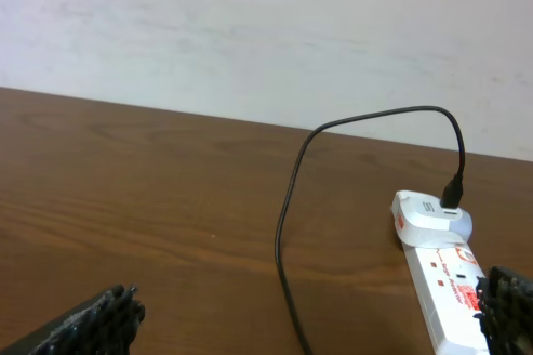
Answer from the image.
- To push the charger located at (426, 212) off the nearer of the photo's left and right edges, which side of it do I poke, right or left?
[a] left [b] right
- a
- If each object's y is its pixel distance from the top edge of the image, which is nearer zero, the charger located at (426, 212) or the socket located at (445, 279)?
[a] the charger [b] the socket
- a
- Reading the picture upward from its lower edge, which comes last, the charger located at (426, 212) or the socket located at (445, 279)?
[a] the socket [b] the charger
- b
